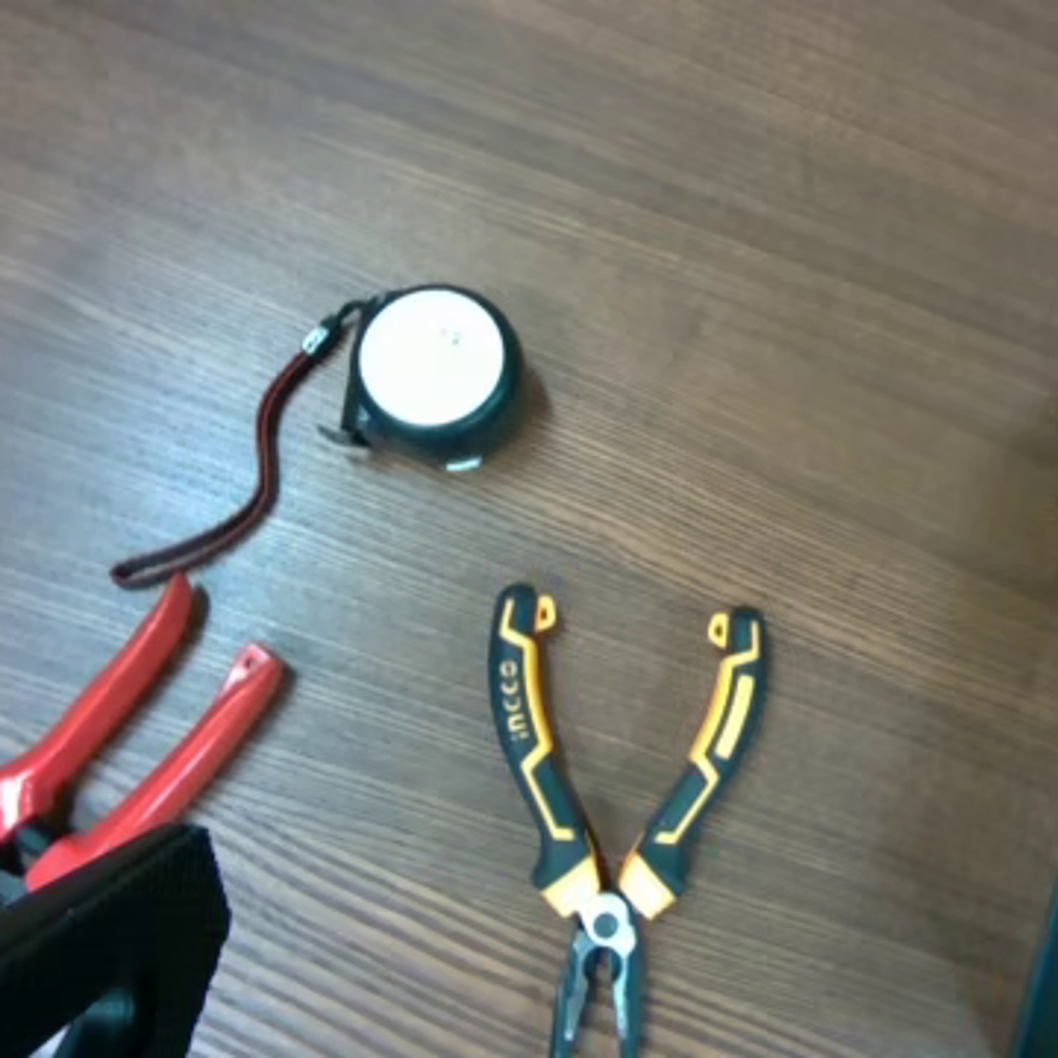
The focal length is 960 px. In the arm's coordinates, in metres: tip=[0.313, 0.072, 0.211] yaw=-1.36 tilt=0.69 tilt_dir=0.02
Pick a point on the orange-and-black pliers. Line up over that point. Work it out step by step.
Orange-and-black pliers: pixel (571, 880)
Spot straight below the gripper: (567, 782)
Gap right in the picture ≈ 0.002 m
Gap up in the picture ≈ -0.029 m
Picture right, in the arm's axes = (cos(yaw), sin(yaw)) = (cos(-1.36), sin(-1.36)) = (0.209, -0.978)
Picture up, in the arm's axes = (-sin(yaw), cos(yaw)) = (0.978, 0.209)
Move = gap right · picture right + gap up · picture up = 0.002 · (0.209, -0.978) + (-0.029) · (0.978, 0.209) = (-0.028, -0.008) m
Goal = tip + move = (0.313, 0.072) + (-0.028, -0.008) = (0.285, 0.064) m
Distance to move = √((-0.028)² + (-0.008)²) = 0.029 m
Lined up already (within 0.02 m)? 0.029 ≥ 0.02, so no
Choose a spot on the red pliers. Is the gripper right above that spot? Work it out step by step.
Red pliers: pixel (4, 847)
Spot straight below the gripper: (567, 782)
Gap right in the picture ≈ -0.162 m
Gap up in the picture ≈ -0.021 m
Picture right, in the arm's axes = (cos(yaw), sin(yaw)) = (cos(-1.36), sin(-1.36)) = (0.209, -0.978)
Picture up, in the arm's axes = (-sin(yaw), cos(yaw)) = (0.978, 0.209)
Move = gap right · picture right + gap up · picture up = -0.162 · (0.209, -0.978) + (-0.021) · (0.978, 0.209) = (-0.054, 0.154) m
Goal = tip + move = (0.313, 0.072) + (-0.054, 0.154) = (0.259, 0.226) m
Distance to move = √((-0.054)² + 0.154²) = 0.163 m
Lined up (within 0.02 m)? 0.163 ≥ 0.02, so no
